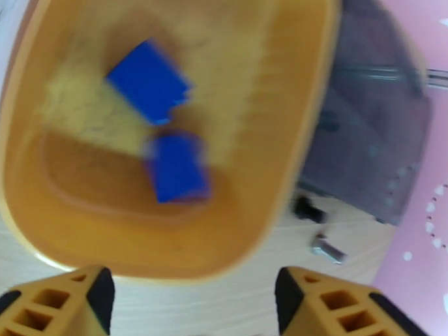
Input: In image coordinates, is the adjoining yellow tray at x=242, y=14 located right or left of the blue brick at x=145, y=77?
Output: right
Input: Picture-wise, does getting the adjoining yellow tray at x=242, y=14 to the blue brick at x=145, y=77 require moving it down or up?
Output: down
